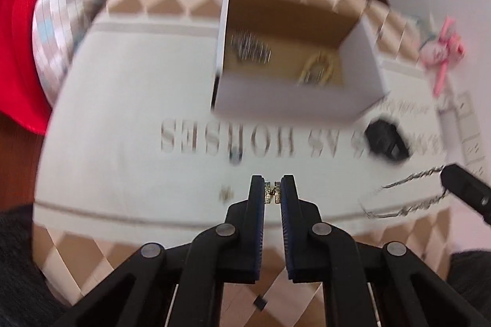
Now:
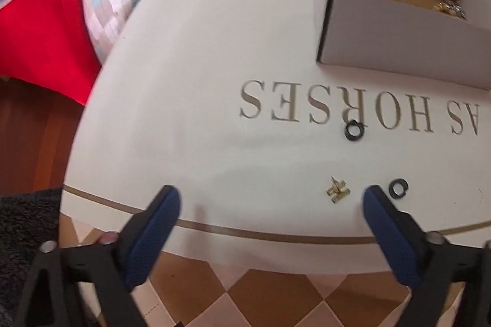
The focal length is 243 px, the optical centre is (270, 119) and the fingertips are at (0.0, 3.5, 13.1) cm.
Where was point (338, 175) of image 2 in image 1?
[225, 186]
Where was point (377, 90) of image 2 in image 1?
[254, 123]
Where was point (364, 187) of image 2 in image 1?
[244, 195]
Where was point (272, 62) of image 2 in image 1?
[182, 106]
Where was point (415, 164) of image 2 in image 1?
[279, 179]
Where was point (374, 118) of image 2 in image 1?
[249, 148]
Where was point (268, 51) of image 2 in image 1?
[179, 97]
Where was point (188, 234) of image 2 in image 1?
[134, 230]
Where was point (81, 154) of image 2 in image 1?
[48, 175]
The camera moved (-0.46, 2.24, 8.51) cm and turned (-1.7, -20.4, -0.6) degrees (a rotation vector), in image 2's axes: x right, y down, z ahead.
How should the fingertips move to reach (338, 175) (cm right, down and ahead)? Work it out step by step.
Same point in image 1: (225, 186)
Lens distortion: too large to triangulate
Depth by eye: about 14.5 cm
Right of the camera: about 4.2 cm
Down from the camera: about 3.5 cm
Offset = (right, down, depth) - fingertips = (4.2, 3.5, 14.5) - (0.0, 3.5, 13.1) = (4.2, 0.0, 1.4) cm
If I closed now, would that point be between the fingertips? maybe
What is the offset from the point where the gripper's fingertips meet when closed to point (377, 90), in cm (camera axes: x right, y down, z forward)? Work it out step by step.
Same point in image 1: (254, 123)
Lens distortion: too large to triangulate
Depth by eye: about 16.5 cm
Right of the camera: about 7.9 cm
Down from the camera: about -2.1 cm
Offset = (right, down, depth) - fingertips = (7.9, -2.1, 16.5) - (0.0, 3.5, 13.1) = (7.9, -5.6, 3.4) cm
If I closed now, would that point be between the fingertips? no
